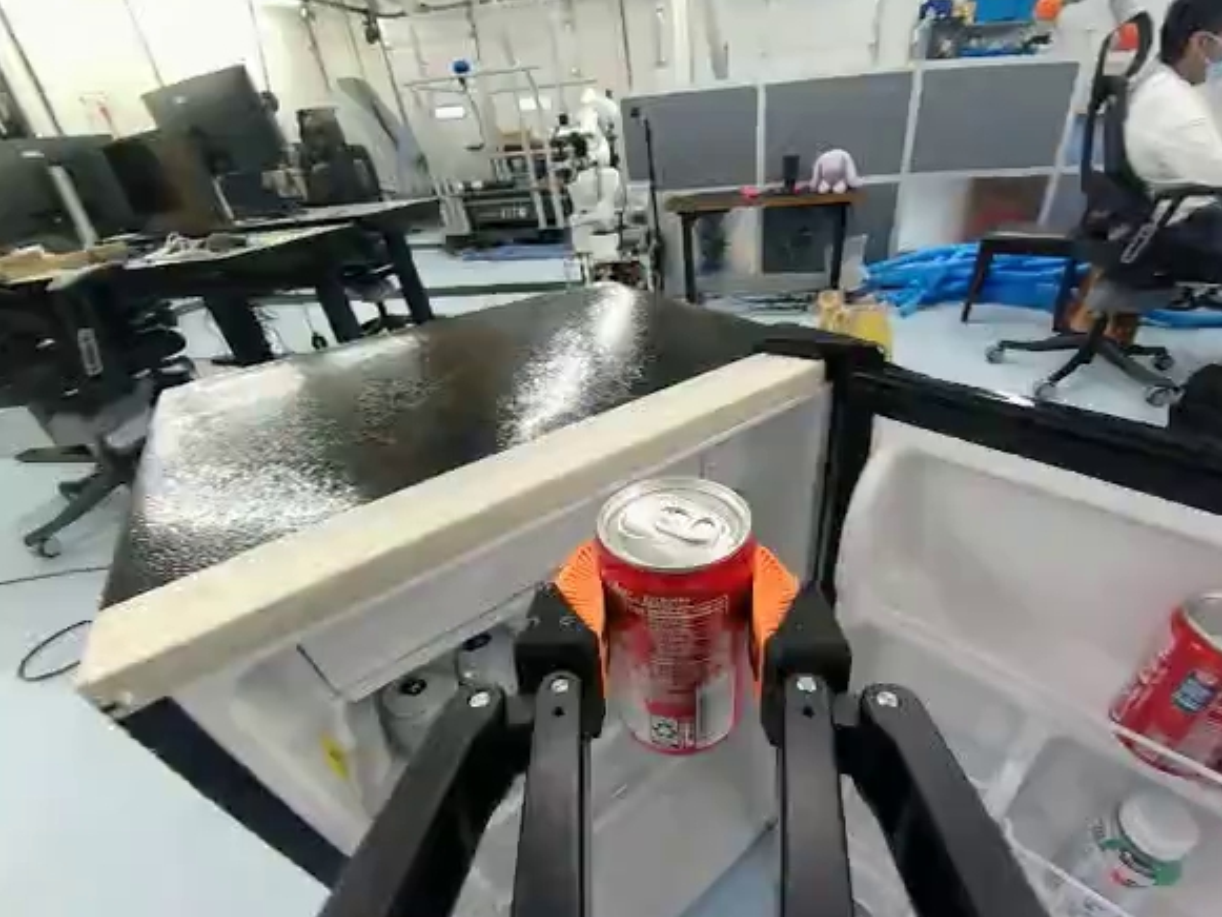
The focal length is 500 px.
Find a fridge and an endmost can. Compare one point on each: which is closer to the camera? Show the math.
Fridge: at (1004, 547), depth ≈ 34.5 cm
Endmost can: at (676, 535), depth ≈ 16.8 cm
Comparison: 16.8 < 34.5
Closer to the camera: endmost can
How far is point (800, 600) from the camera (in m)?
0.155
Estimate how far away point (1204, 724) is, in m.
0.259
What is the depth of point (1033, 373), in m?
2.176
